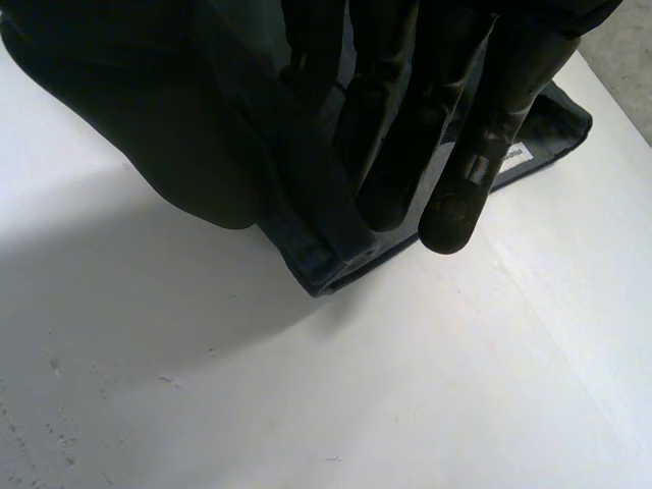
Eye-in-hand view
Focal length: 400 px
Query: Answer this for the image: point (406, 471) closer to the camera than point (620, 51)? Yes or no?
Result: yes
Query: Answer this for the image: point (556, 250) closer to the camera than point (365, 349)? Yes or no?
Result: no
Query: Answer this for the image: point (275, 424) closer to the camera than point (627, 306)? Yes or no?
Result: yes
